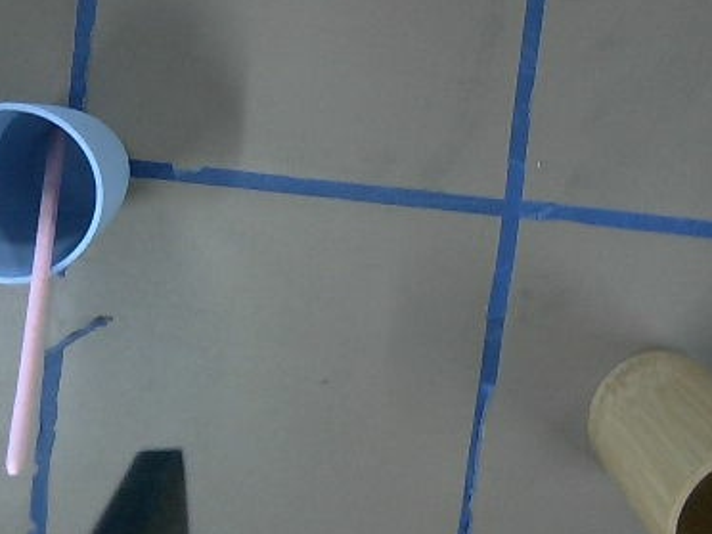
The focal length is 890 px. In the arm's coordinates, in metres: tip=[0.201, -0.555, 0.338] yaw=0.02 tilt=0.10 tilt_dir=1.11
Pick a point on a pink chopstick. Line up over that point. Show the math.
Pink chopstick: at (22, 439)
Where the gripper would land: (381, 231)
Error right in the image ≈ -0.161 m
Error up in the image ≈ -0.073 m
Image right, in the arm's axes = (cos(yaw), sin(yaw)) = (cos(0.02), sin(0.02)) = (1.000, 0.020)
Image up, in the arm's axes = (-sin(yaw), cos(yaw)) = (-0.020, 1.000)
Move = error right * image right + error up * image up = -0.161 * (1.000, 0.020) + (-0.073) * (-0.020, 1.000) = (-0.160, -0.076) m
New position = tip + move = (0.201, -0.555) + (-0.160, -0.076) = (0.041, -0.631) m
Length of the move = sqrt((-0.160)^2 + (-0.076)^2) = 0.177 m
Lined up before the move (within 0.02 m)? 0.177 >= 0.02, so no
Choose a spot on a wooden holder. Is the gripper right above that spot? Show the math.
Wooden holder: at (668, 420)
Where the gripper would land: (381, 231)
Error right in the image ≈ 0.134 m
Error up in the image ≈ -0.086 m
Image right, in the arm's axes = (cos(yaw), sin(yaw)) = (cos(0.02), sin(0.02)) = (1.000, 0.020)
Image up, in the arm's axes = (-sin(yaw), cos(yaw)) = (-0.020, 1.000)
Move = error right * image right + error up * image up = 0.134 * (1.000, 0.020) + (-0.086) * (-0.020, 1.000) = (0.136, -0.083) m
New position = tip + move = (0.201, -0.555) + (0.136, -0.083) = (0.337, -0.638) m
Length of the move = sqrt(0.136^2 + (-0.083)^2) = 0.159 m
Lined up (within 0.02 m)? 0.159 >= 0.02, so no
